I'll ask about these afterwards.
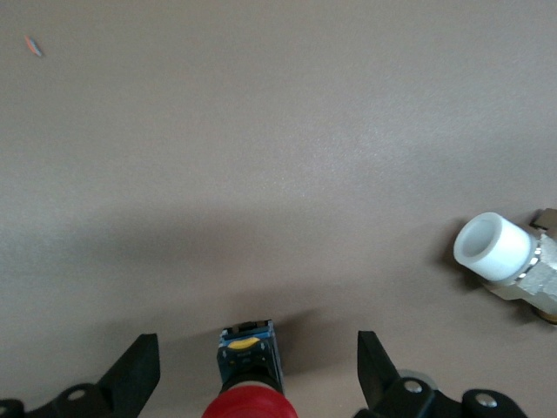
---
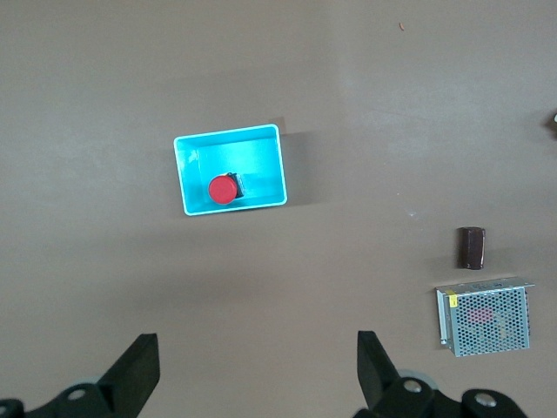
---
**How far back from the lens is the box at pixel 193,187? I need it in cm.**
approximately 50 centimeters

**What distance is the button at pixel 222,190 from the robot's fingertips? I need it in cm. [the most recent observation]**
approximately 32 centimeters

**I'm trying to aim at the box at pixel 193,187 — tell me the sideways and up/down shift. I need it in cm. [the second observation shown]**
12 centimeters to the left, 7 centimeters up

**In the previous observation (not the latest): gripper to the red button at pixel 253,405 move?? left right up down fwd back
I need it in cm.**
0 centimeters to the left, 1 centimeter down, 3 centimeters back

